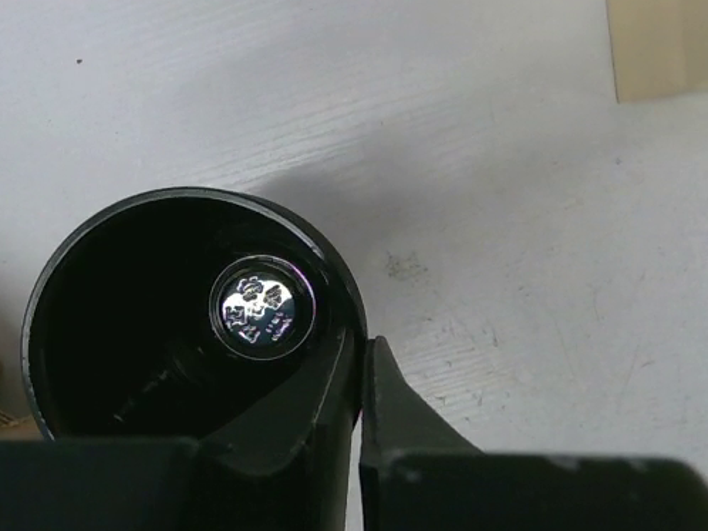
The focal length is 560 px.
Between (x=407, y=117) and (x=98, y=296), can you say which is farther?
(x=407, y=117)

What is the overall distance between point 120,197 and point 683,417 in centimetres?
28.8

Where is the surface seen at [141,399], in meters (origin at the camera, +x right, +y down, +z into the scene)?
(-0.067, 0.042, 0.177)

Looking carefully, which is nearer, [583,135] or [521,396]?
[583,135]

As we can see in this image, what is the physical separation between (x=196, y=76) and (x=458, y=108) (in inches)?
4.55

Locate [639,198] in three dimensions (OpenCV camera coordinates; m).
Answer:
(0.129, -0.030, 0.248)

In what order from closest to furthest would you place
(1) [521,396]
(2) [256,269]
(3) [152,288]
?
1. (3) [152,288]
2. (2) [256,269]
3. (1) [521,396]

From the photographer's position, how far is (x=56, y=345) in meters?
0.152

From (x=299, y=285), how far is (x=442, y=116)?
0.327 ft

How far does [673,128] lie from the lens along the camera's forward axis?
0.796ft

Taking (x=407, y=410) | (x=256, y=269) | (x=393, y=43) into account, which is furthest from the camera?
(x=393, y=43)

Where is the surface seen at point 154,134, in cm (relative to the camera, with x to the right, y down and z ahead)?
(-8.9, -5.8, 25.4)

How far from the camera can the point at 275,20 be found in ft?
0.800

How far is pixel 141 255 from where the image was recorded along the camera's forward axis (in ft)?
0.580

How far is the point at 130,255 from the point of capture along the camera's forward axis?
0.567 feet

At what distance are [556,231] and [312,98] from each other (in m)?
0.125

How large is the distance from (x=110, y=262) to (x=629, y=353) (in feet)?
0.747

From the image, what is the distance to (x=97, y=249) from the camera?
0.161m

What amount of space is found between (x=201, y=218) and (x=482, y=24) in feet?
0.487

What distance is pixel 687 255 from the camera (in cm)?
25.1

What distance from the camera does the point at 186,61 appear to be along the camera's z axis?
24.8 centimetres

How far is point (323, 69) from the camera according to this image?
0.246 m
